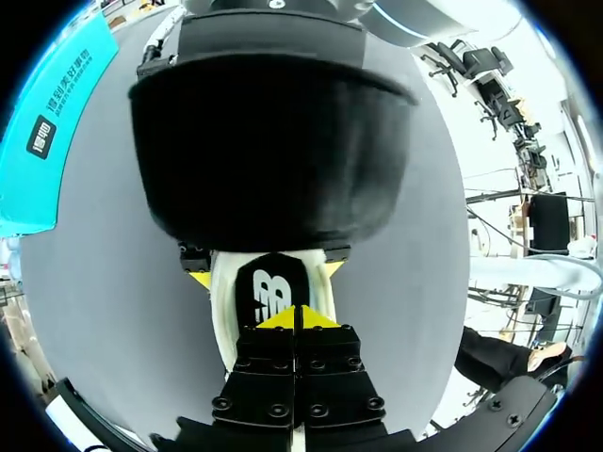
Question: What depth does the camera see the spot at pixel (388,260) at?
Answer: Around 22.0 centimetres.

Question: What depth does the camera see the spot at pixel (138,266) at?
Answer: Around 16.0 centimetres.

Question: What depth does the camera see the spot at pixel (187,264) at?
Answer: Around 11.9 centimetres.

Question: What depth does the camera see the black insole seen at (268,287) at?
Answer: Around 14.6 centimetres.

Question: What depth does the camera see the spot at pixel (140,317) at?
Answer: Around 15.5 centimetres.

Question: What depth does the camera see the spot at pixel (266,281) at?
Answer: Around 14.6 centimetres.

